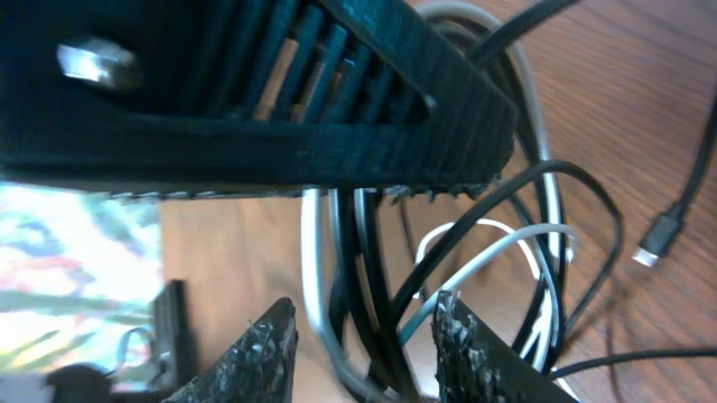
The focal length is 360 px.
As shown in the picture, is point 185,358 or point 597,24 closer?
point 597,24

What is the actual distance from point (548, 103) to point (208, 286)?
1.591 ft

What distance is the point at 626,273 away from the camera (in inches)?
9.01

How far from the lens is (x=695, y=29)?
25.9 centimetres

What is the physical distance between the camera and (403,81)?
0.194 feet

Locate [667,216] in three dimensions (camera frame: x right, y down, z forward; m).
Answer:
(0.196, 0.010, 0.226)

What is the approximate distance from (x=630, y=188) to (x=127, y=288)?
117.0 centimetres

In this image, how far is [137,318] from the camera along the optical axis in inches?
43.43

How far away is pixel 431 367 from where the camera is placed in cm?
28.4

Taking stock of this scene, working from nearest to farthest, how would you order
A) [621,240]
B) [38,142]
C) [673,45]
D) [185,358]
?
[38,142] → [621,240] → [673,45] → [185,358]

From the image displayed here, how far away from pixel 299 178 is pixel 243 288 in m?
0.46

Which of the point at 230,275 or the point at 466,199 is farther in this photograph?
the point at 230,275

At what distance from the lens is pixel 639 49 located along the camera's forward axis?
27.7 cm

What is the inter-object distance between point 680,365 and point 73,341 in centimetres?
134.5

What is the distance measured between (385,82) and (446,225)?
0.28 m

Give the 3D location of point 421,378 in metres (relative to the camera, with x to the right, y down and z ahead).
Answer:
(0.053, 0.141, 0.285)

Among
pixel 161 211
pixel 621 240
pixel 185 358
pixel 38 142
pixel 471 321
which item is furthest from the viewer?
pixel 161 211

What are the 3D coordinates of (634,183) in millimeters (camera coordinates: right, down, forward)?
(191, -12, 245)

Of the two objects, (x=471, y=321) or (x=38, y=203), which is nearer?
(x=471, y=321)

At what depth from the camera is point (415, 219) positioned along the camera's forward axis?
34.6 cm

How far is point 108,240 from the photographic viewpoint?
36.11 inches

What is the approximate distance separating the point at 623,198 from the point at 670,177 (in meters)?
0.03

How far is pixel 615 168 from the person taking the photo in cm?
25.6
